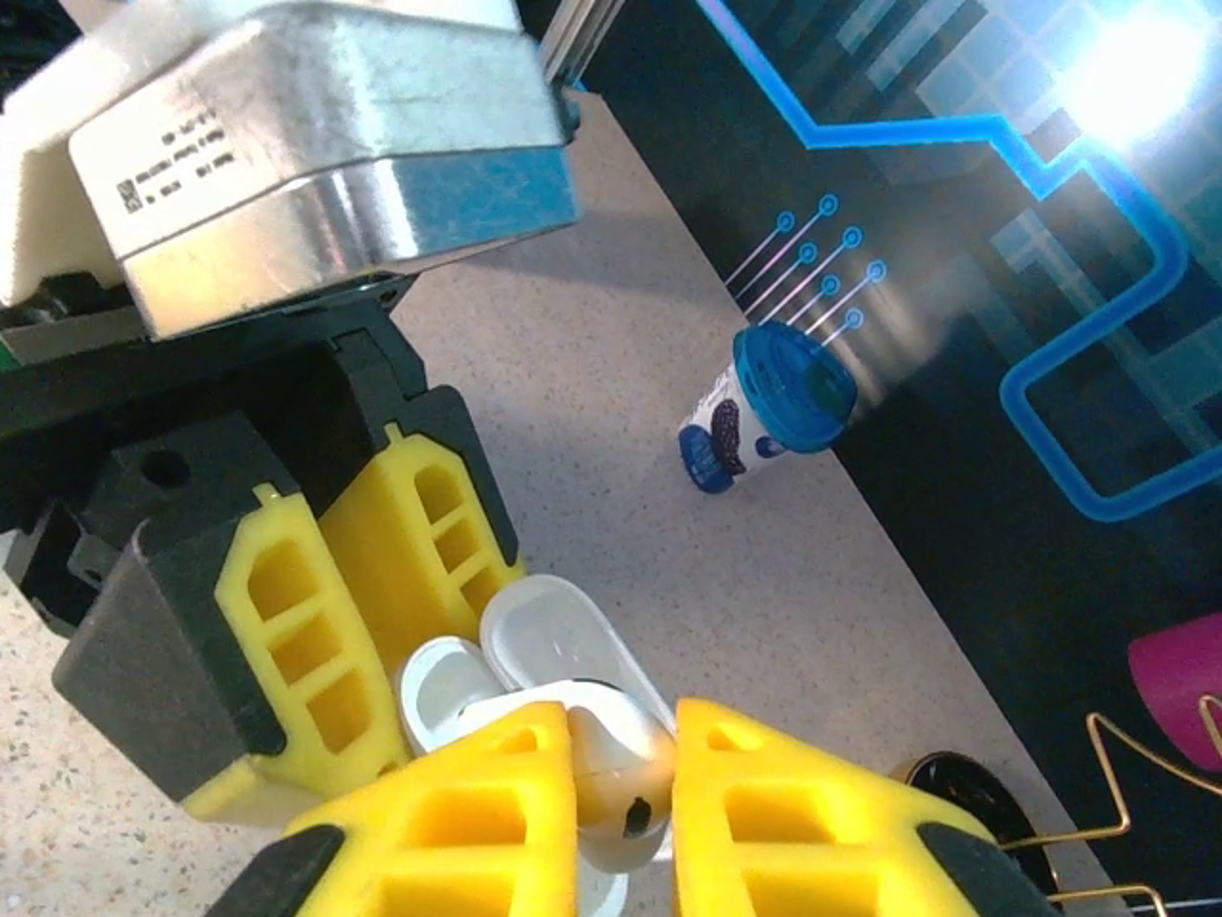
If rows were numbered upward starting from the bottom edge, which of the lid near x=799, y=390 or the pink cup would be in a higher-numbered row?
the lid
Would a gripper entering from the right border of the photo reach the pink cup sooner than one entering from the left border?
yes
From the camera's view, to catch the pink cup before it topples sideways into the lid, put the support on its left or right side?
left
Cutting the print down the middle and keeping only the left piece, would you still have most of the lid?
no
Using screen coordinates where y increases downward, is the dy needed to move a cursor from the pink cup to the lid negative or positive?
negative
